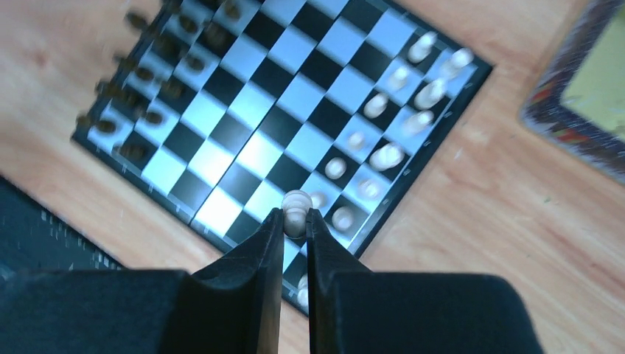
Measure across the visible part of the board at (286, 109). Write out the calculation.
Actual size ≈ 28.2 cm
Opposite edges: (155, 18), (404, 192)
Apparent size = √((404 − 155)² + (192 − 18)²) = 304 px
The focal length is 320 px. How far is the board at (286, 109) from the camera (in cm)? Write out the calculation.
Depth = focal length × actual size / apparent size = 320 × 28.2 / 304 = 29.7 cm
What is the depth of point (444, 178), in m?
0.293
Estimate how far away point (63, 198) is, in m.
0.309
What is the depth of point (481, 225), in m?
0.290
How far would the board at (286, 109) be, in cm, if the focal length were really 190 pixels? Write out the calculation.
Depth = focal length × actual size / apparent size = 190 × 28.2 / 304 = 17.6 cm
